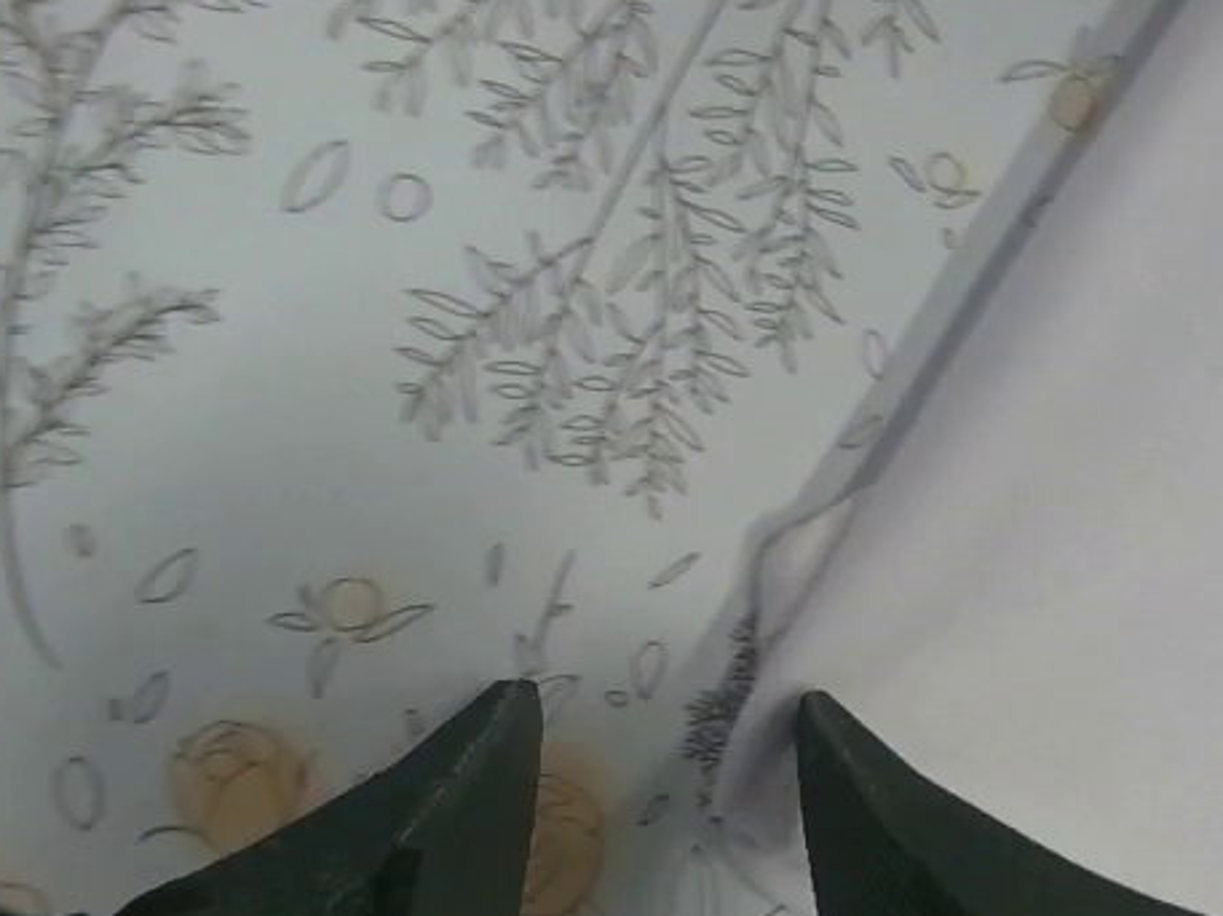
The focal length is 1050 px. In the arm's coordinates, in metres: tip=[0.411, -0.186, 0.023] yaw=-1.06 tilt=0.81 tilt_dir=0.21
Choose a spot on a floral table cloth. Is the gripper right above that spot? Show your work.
Floral table cloth: at (359, 328)
Going straight down, the gripper lands at: (642, 693)
Gap right in the image: about -0.040 m
Gap up in the image: about 0.052 m
Image right, in the arm's axes = (cos(yaw), sin(yaw)) = (cos(-1.06), sin(-1.06)) = (0.489, -0.872)
Image up, in the arm's axes = (-sin(yaw), cos(yaw)) = (0.872, 0.489)
Move = gap right * image right + gap up * image up = -0.040 * (0.489, -0.872) + 0.052 * (0.872, 0.489) = (0.026, 0.060) m
Target = tip + move = (0.411, -0.186) + (0.026, 0.060) = (0.437, -0.126) m
Distance to move = sqrt(0.026^2 + 0.060^2) = 0.065 m
Lined up (within 0.02 m)? 0.065 >= 0.02, so no
